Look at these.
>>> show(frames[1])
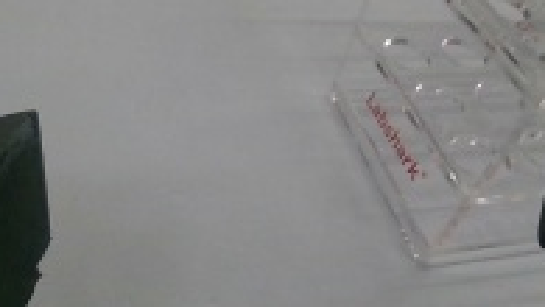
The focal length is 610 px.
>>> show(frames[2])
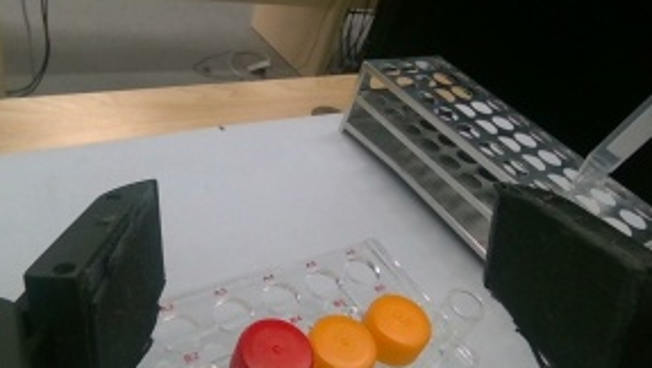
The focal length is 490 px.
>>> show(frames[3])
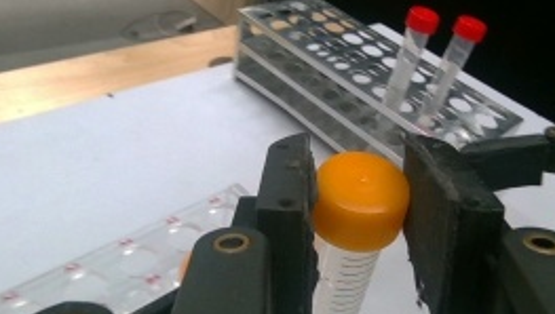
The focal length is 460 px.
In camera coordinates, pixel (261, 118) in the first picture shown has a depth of 0.222 metres.
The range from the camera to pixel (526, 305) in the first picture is 0.191 metres.
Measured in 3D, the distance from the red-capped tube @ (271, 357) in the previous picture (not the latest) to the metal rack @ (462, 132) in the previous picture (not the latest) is 0.305 metres.
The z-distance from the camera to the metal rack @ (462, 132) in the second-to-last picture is 0.393 metres.
